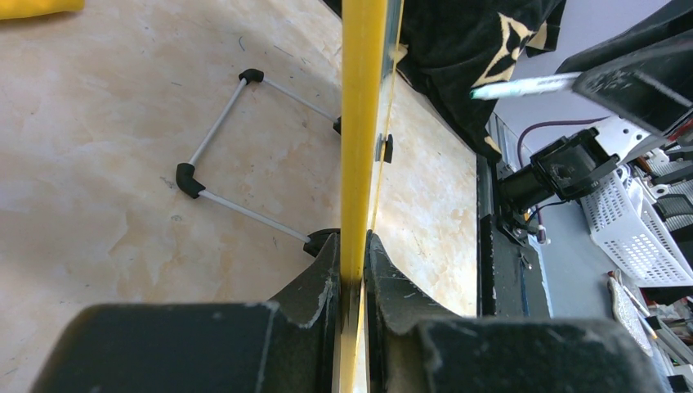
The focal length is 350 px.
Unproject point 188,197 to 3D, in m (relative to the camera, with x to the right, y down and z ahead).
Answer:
(-0.109, 0.001, 0.233)

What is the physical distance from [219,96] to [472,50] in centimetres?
39.9

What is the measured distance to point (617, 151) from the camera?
464mm

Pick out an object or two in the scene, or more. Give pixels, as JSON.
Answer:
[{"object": "wire stand", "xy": [237, 140]}]

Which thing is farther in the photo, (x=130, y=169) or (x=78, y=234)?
(x=130, y=169)

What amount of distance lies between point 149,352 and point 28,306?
0.598 feet

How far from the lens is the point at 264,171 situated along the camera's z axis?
0.939 ft

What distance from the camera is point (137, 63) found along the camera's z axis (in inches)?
10.23

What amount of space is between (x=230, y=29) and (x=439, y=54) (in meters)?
0.331

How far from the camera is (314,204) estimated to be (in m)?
0.304

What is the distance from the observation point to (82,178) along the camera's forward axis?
19.7 cm

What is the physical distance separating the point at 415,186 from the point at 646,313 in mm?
699

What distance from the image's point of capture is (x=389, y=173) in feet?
1.331

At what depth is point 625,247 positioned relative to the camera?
825 mm

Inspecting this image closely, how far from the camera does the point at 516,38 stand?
543 millimetres

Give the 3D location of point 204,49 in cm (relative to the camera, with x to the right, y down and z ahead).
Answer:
(-13.2, -13.1, 31.3)

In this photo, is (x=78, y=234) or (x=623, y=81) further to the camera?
(x=623, y=81)

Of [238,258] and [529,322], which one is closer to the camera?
[529,322]
